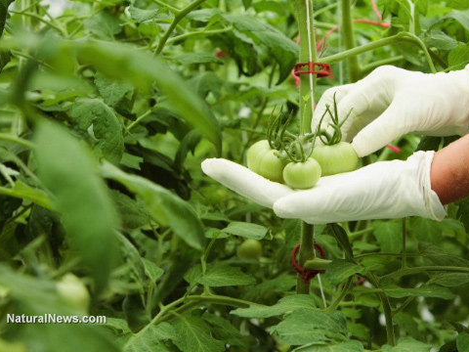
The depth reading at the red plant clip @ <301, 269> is 101cm.
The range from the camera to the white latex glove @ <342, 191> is 96cm.
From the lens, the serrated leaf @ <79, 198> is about 55cm away.
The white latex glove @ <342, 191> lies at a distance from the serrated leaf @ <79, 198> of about 44cm.
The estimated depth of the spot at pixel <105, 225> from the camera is 55cm.
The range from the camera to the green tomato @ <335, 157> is 100cm.
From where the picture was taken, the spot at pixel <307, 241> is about 102cm away.
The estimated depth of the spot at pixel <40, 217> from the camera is 98cm.
